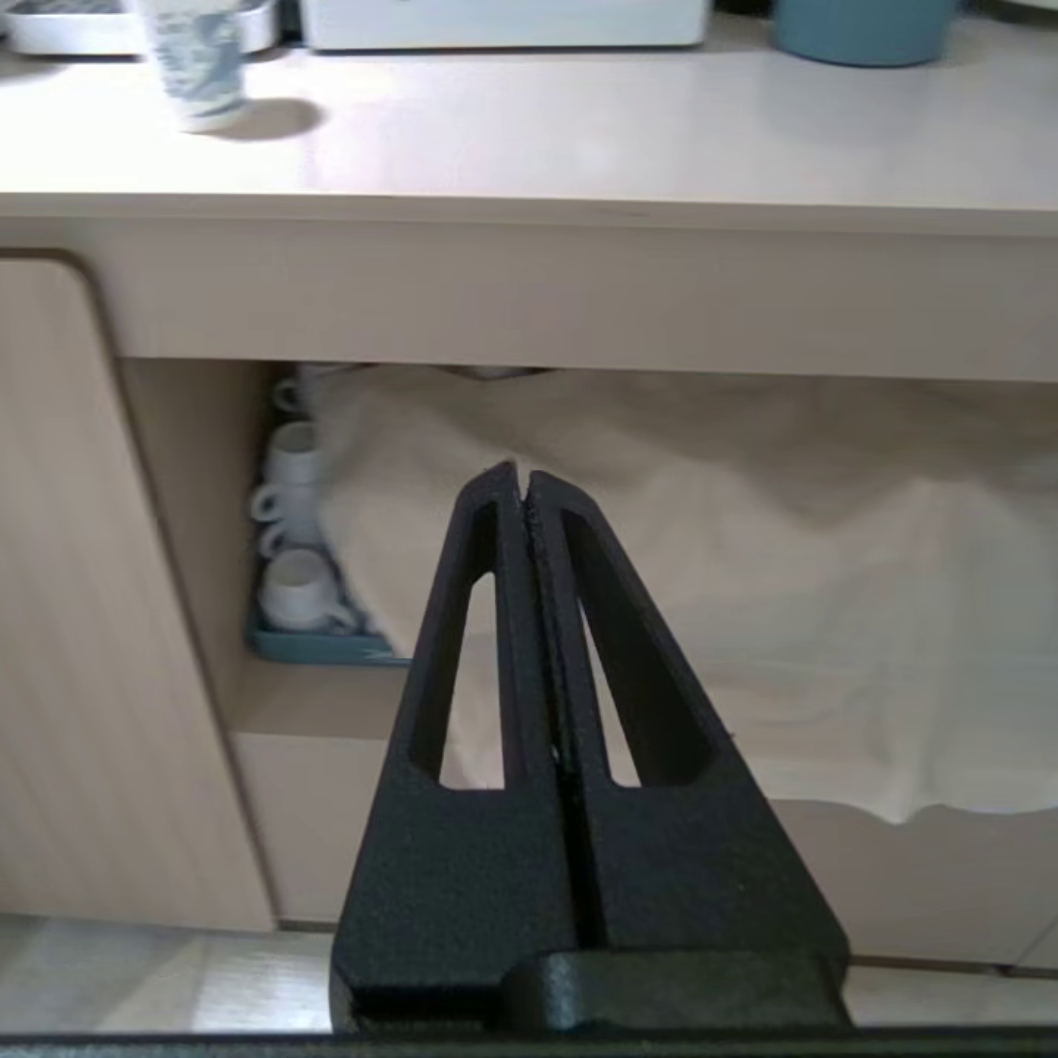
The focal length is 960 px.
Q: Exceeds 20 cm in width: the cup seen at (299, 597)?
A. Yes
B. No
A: B
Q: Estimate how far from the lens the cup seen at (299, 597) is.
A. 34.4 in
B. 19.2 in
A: A
